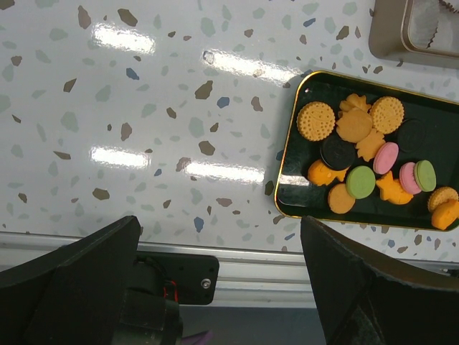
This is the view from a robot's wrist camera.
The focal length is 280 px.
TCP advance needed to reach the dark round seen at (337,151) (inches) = 6.6
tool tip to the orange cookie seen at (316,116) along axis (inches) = 7.8
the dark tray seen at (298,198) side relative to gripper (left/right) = right
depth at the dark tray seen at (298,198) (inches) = 14.9
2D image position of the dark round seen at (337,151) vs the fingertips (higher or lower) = higher
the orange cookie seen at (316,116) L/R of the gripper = right
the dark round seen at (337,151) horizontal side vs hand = right
